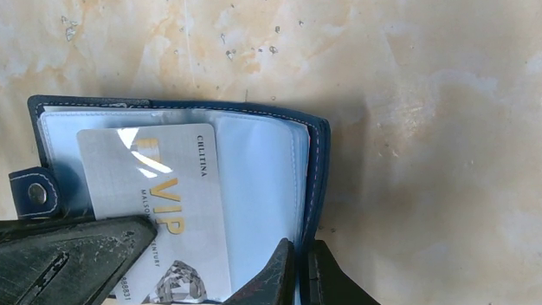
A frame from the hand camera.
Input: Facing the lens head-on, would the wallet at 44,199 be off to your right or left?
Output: Right
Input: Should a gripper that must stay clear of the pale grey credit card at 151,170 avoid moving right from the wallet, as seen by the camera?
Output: Yes
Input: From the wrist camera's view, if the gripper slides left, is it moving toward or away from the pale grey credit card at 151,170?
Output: Toward
